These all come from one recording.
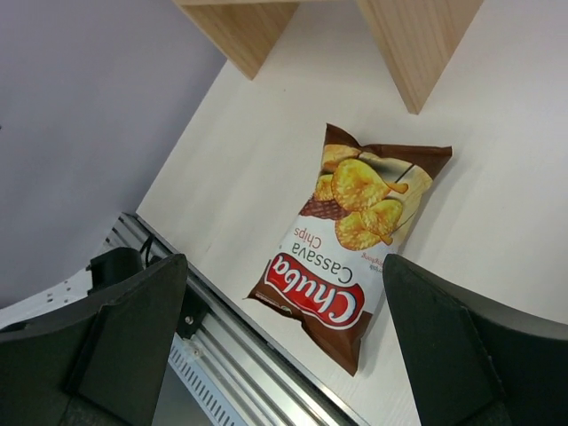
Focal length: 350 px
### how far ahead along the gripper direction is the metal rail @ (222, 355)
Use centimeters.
9.9 cm

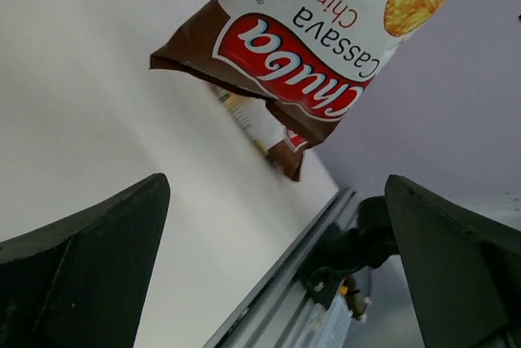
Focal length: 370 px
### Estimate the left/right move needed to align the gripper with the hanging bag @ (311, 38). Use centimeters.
2.0 cm right

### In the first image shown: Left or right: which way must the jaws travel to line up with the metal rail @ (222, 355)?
left

